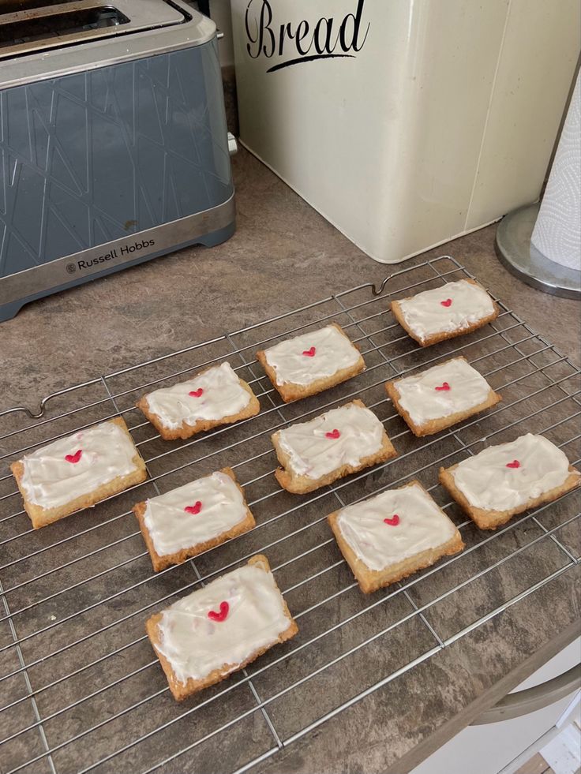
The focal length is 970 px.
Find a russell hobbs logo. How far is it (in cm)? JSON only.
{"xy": [111, 256], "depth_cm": 68.2}
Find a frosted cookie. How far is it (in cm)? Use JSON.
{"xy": [220, 627], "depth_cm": 50.4}
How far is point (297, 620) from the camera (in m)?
0.52
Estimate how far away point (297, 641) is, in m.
0.51
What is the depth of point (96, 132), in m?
0.62
